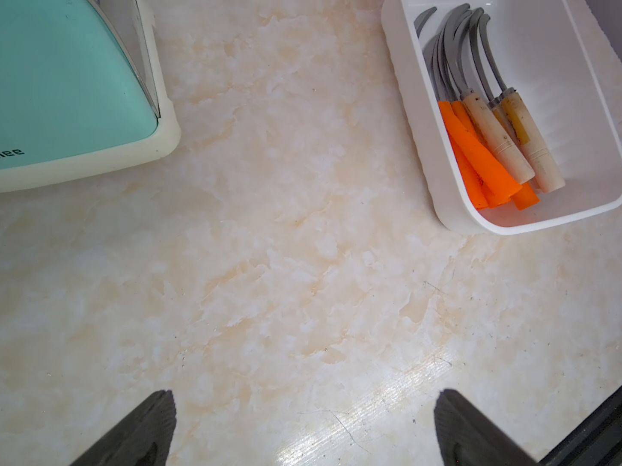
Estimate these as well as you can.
> In the photo, does the mint-green toaster seen at (28,99) appear to the left of the hand? (yes/no)
Yes
> In the gripper's own frame, where vertically is the mint-green toaster seen at (28,99) compared with the gripper's line of pointing? Use cm. Don't use digits.
Up eight centimetres
> tcp to the mint-green toaster seen at (28,99) along the approach axis, how far
Use cm. Don't use digits.
Fifteen centimetres
